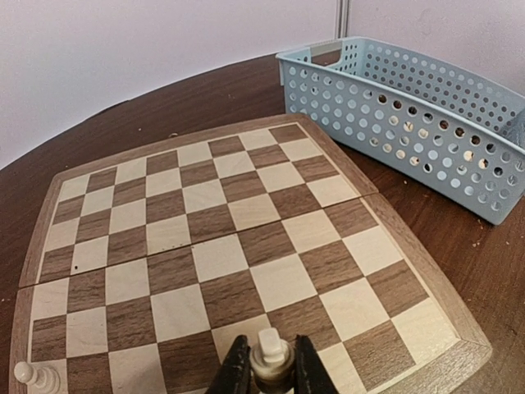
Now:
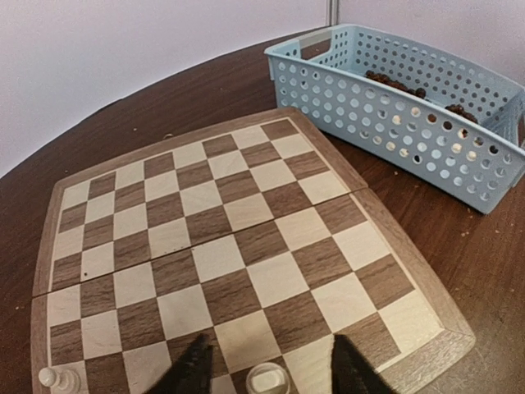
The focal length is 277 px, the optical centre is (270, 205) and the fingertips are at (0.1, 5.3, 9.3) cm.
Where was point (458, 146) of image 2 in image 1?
[469, 154]
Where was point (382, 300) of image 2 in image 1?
[395, 307]
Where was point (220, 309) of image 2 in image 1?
[219, 311]
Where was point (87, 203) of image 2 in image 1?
[84, 196]
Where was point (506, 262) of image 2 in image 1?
[518, 274]
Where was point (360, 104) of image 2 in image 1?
[371, 110]
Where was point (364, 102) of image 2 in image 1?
[375, 108]
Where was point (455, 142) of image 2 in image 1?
[467, 149]
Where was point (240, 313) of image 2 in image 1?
[241, 316]
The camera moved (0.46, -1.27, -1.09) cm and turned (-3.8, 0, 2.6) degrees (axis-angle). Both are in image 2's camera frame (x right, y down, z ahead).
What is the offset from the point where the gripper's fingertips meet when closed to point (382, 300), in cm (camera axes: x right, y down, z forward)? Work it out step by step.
In image 1: (395, 307)
Lens distortion: noticeable, but triangulation still works here
With the camera's turn undone = (395, 307) rotated by (3.8, 0, -2.6) degrees = (396, 281)
Disparity in y = 281 − 300 = -19 px
Pixels from centre = 281 − 205 = 76 px
Depth = (focal length × move down − pixels from centre × move ahead) ÷ disparity = (277 × (-1.27) − 76 × (-1.09)) ÷ (-19) = (-351.79 − (-82.84)) ÷ (-19) = -268.95 ÷ (-19) = 14.2 cm
Right of the camera ≈ 6.4 cm
Down from the camera ≈ 5.4 cm
Offset = (right, down, depth) − fingertips = (6.4, 5.4, 14.2) − (0.1, 5.3, 9.3) = (6.3, 0.1, 4.9) cm
Would the fingertips close on that exact spot? no
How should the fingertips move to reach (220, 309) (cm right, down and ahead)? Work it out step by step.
In image 1: (219, 311)
Lens distortion: small
With the camera's turn undone = (219, 311) rotated by (3.8, 0, -2.6) degrees = (225, 293)
Disparity in y = 293 − 309 = -16 px
Pixels from centre = 293 − 205 = 88 px
Depth = (focal length × move down − pixels from centre × move ahead) ÷ disparity = (277 × (-1.27) − 88 × (-1.09)) ÷ (-16) = (-351.79 − (-95.92)) ÷ (-16) = -255.87 ÷ (-16) = 16.0 cm
Right of the camera ≈ -3.1 cm
Down from the camera ≈ 6.4 cm
Offset = (right, down, depth) − fingertips = (-3.1, 6.4, 16.0) − (0.1, 5.3, 9.3) = (-3.2, 1.1, 6.7) cm
Would the fingertips close on that exact spot? no
